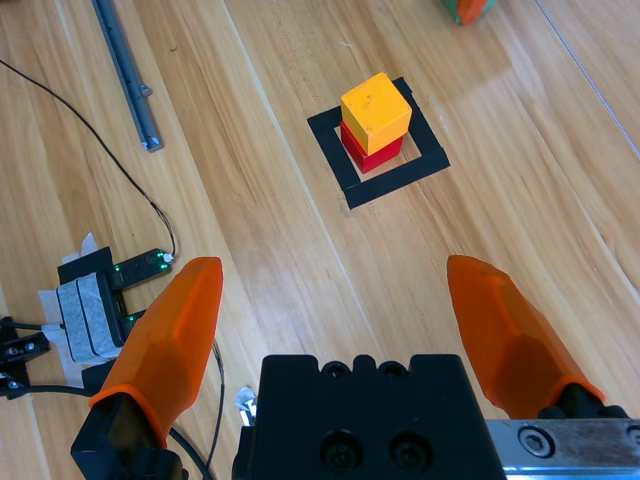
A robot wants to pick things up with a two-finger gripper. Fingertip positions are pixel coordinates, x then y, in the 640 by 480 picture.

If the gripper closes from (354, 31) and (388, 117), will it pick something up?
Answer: No

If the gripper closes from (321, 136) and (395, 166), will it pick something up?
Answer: No

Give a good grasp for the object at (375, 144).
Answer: [[348, 85], [398, 163]]

